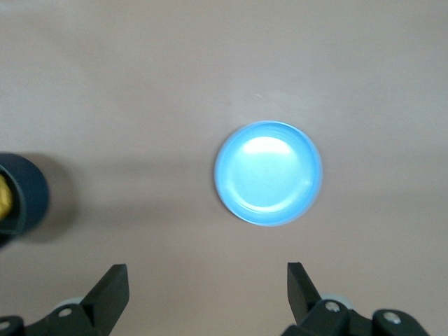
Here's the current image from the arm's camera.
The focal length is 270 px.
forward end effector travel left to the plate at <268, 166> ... 35.4 cm
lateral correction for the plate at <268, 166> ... right by 9.5 cm
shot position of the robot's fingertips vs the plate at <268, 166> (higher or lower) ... lower
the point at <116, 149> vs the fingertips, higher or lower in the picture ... higher
